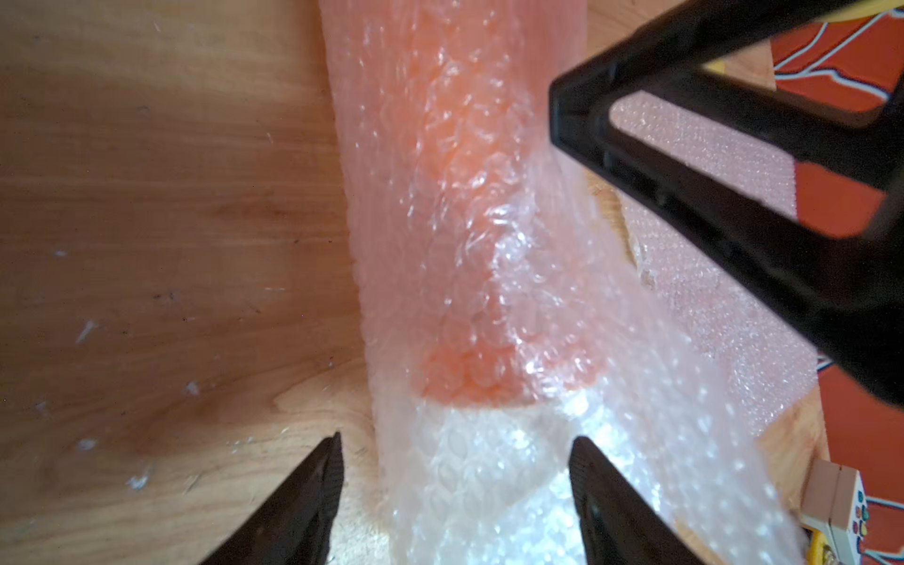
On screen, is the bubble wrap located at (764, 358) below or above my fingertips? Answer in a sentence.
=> In the 2D image, the bubble wrap located at (764, 358) is above the fingertips.
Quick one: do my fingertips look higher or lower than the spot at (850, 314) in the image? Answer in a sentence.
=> The fingertips are lower in the image.
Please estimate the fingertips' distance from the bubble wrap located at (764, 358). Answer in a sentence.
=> The fingertips are 413 millimeters from the bubble wrap located at (764, 358).
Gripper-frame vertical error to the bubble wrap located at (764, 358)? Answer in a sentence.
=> The up/down offset of the bubble wrap located at (764, 358) from the tool axis, in the gripper frame, is 140 millimeters down.
